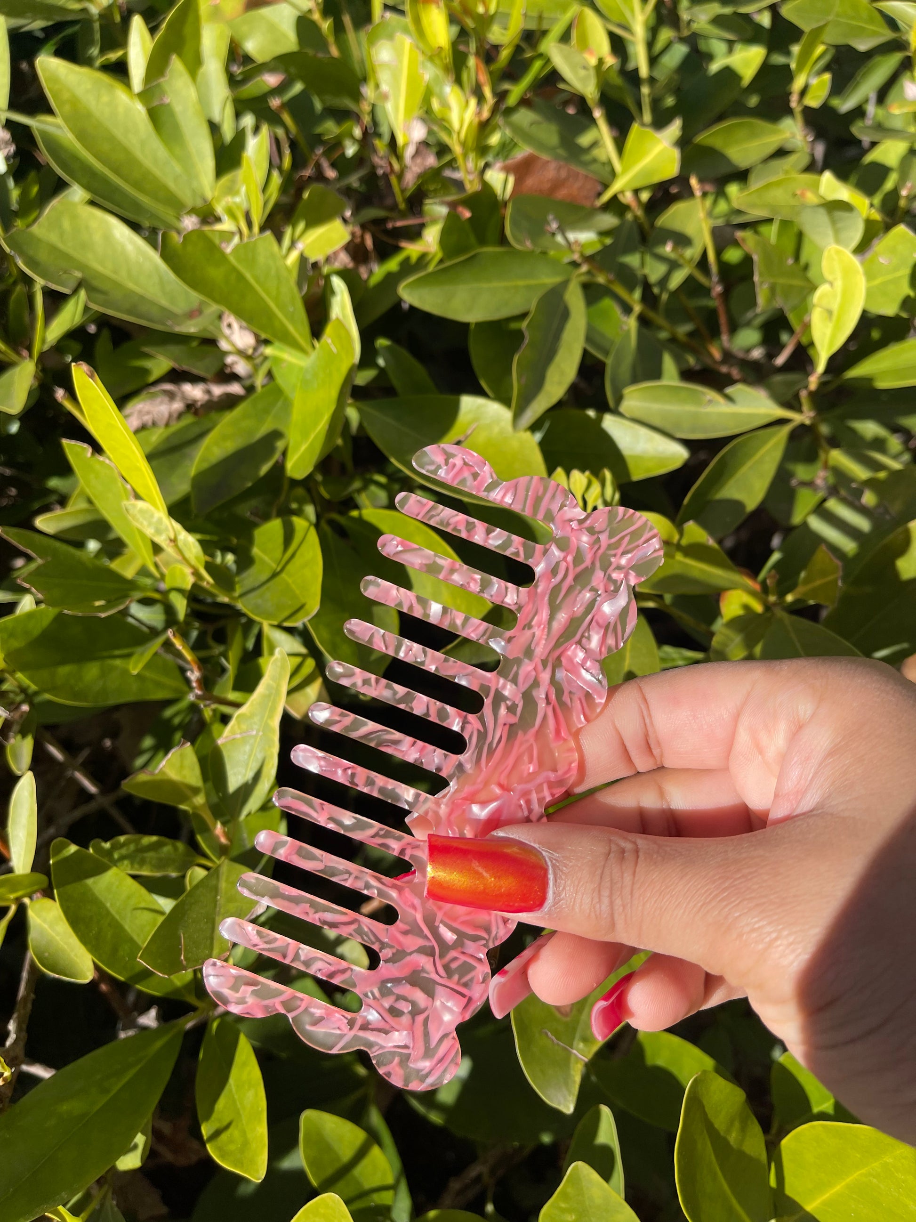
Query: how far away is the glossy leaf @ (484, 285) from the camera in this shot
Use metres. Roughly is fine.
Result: About 0.29 metres
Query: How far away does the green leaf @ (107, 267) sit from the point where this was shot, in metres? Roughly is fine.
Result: About 0.28 metres
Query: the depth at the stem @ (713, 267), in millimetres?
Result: About 313 millimetres
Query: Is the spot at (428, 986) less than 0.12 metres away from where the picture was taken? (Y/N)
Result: N
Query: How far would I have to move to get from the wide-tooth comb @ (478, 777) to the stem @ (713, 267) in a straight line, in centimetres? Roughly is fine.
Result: About 14 centimetres
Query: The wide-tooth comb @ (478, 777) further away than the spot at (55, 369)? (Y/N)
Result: N
